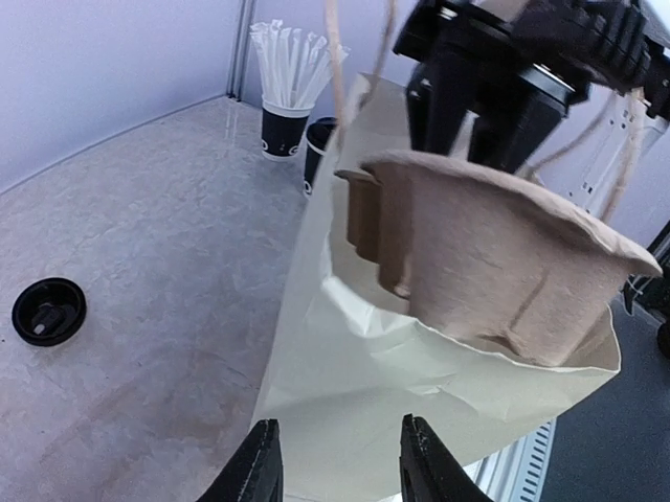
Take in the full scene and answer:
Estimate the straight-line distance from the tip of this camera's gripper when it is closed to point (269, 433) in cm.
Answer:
2.2

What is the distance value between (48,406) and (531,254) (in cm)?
39.4

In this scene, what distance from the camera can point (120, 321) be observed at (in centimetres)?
34.7

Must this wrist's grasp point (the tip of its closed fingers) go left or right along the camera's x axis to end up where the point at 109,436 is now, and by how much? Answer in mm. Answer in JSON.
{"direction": "left", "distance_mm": 205}

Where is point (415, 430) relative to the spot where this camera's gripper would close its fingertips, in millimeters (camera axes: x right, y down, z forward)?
(18, -7, -12)

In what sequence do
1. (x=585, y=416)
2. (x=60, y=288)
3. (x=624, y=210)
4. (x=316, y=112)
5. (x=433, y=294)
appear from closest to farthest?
(x=433, y=294) → (x=60, y=288) → (x=585, y=416) → (x=624, y=210) → (x=316, y=112)

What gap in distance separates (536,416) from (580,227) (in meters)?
0.106

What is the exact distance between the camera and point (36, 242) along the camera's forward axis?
1.249 ft

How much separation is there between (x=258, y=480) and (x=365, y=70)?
751mm

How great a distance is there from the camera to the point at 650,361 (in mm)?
486

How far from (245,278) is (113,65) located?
18.92 inches

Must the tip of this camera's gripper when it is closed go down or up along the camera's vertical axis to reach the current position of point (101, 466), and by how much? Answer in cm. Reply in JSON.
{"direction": "down", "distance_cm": 13.7}

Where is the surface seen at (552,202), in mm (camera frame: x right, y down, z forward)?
(48, -11, 72)

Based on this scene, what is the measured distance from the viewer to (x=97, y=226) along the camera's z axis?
0.428 metres

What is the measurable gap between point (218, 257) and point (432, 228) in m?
0.393

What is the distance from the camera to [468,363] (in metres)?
0.109

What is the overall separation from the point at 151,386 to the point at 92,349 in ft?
0.256

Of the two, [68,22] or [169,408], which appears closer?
[169,408]

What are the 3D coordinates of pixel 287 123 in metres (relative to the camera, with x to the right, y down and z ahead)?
(-0.079, -0.209, 0.576)

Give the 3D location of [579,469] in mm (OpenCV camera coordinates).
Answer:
(295, 264, 326)

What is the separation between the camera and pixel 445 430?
140 mm

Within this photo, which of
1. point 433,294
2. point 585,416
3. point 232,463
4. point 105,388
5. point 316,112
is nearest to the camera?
point 232,463

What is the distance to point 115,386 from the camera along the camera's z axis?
0.296 meters

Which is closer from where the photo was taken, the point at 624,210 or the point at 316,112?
the point at 624,210

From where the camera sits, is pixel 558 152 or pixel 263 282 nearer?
pixel 263 282

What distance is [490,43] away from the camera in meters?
0.138

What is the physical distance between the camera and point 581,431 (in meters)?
0.366
